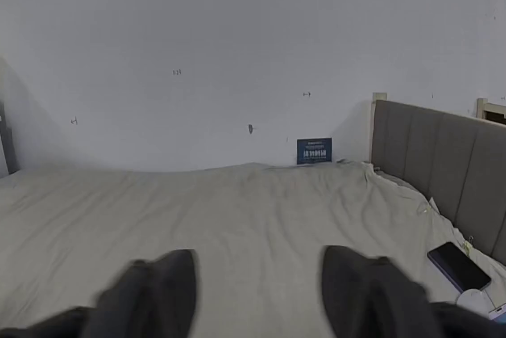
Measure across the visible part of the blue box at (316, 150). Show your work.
True size ≈ 17.4 cm
Edge pixels: (297, 152), (331, 150)
Apparent size = sqrt((331 - 297)^2 + (152 - 150)^2) = 34 px
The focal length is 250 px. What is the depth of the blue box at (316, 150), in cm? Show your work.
Distance from the camera = focal length * true size / apparent size = 250 * 17.4 / 34 = 127.9 cm
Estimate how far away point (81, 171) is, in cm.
111.9
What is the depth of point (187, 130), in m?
1.192
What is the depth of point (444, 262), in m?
0.429
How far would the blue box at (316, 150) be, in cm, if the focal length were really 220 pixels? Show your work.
Distance from the camera = focal length * true size / apparent size = 220 * 17.4 / 34 = 112.6 cm
